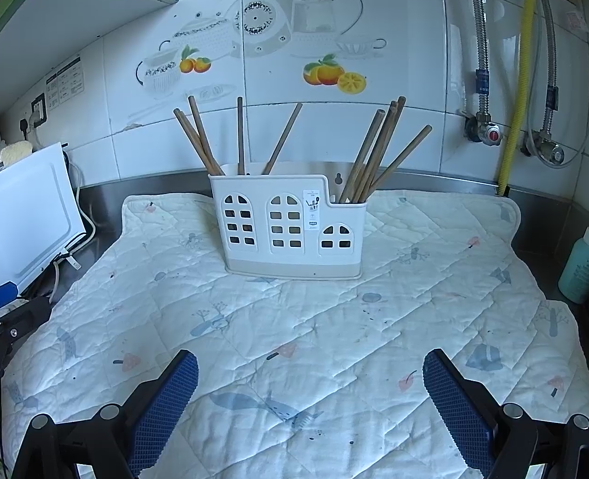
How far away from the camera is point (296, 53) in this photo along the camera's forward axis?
1.292ft

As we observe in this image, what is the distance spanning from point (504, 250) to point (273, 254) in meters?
0.408

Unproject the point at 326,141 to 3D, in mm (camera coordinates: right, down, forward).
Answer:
(51, -166, 459)

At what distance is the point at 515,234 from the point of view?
0.423 meters

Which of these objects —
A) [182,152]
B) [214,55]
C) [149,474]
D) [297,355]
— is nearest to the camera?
[149,474]

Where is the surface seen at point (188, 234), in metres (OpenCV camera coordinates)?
(-0.201, -0.013, 0.517)

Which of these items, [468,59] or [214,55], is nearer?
[468,59]

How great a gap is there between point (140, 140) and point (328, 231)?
17.69 inches

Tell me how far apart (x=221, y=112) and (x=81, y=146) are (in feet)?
1.328

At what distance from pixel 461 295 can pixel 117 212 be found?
0.713m

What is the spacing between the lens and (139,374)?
24.5 centimetres

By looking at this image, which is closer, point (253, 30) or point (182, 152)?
point (253, 30)

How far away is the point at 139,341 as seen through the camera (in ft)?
0.936

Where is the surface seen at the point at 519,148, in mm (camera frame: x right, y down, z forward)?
(392, -178, 373)

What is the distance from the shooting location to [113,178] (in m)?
0.568

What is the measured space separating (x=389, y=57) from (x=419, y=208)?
25.6 cm

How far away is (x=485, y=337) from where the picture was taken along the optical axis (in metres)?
0.256

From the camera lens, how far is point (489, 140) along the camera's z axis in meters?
0.328

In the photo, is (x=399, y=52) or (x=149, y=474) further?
(x=399, y=52)

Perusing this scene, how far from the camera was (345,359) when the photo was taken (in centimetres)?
25.7

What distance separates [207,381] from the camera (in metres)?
0.241

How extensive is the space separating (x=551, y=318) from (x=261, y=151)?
0.522 metres

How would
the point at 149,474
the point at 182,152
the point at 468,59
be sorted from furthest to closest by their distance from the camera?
1. the point at 182,152
2. the point at 468,59
3. the point at 149,474
